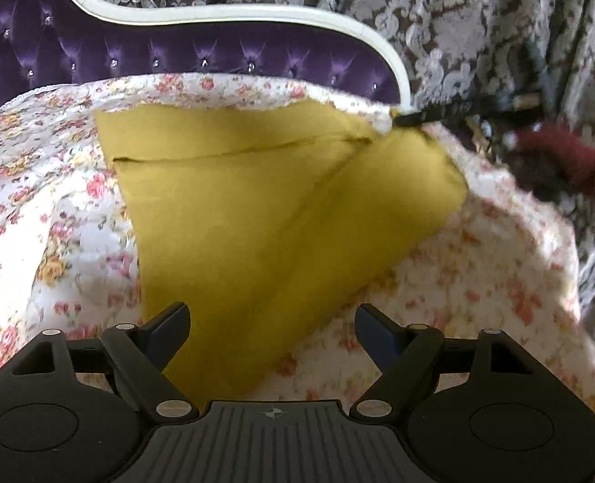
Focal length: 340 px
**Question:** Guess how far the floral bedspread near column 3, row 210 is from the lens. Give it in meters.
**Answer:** 0.238 m.

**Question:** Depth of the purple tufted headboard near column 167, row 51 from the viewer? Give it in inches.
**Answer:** 22.2 in.

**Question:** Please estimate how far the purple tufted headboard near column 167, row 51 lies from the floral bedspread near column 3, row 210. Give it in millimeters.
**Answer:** 480 mm.

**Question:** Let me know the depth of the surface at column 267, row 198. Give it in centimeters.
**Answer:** 32.1 cm.

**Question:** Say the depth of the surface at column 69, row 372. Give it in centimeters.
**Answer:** 6.5 cm.

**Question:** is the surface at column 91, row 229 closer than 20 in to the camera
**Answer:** Yes.

